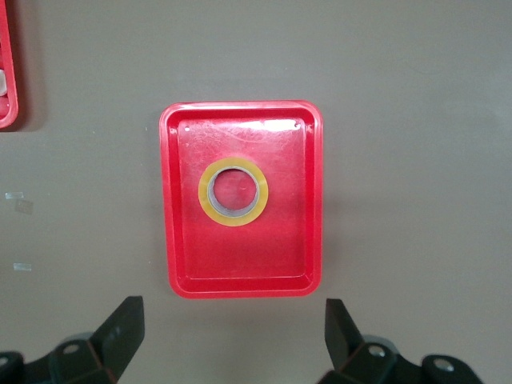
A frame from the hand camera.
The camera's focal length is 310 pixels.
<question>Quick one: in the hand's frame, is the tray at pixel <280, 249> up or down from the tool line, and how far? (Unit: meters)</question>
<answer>Down by 0.086 m</answer>
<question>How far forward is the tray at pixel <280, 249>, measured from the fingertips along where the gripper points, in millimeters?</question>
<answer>Approx. 387 mm</answer>
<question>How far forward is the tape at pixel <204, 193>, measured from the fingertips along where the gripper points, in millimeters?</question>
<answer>Approx. 334 mm</answer>
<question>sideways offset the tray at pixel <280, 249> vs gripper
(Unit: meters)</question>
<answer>Right by 0.055 m</answer>
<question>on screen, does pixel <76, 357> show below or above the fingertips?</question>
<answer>Below</answer>
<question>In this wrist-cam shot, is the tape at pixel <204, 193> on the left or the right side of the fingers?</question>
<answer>Left</answer>
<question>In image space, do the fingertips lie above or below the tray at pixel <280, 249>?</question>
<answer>Below</answer>
